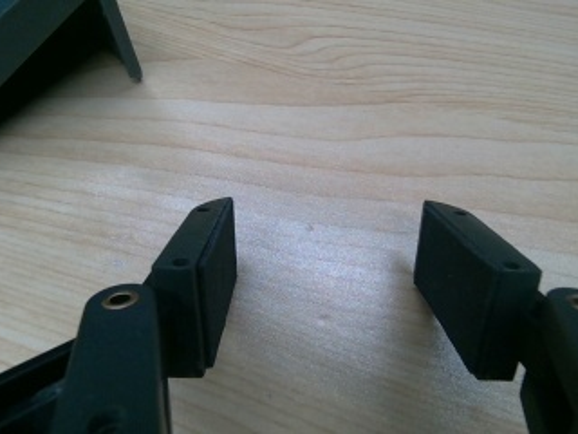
Need the farther of the surface at (82, 411) and the surface at (423, 147) from the camera.
the surface at (423, 147)

what's the real distance the surface at (192, 286) to the surface at (521, 310)
~5.6cm

Of the surface at (486, 208) and the surface at (205, 398), which lies nearer to the camera?
the surface at (205, 398)

distance camera the surface at (400, 339)
~10.1cm

Distance of the surface at (192, 286) from the lens?
~6.6cm

distance camera the surface at (521, 310)
~6.7cm

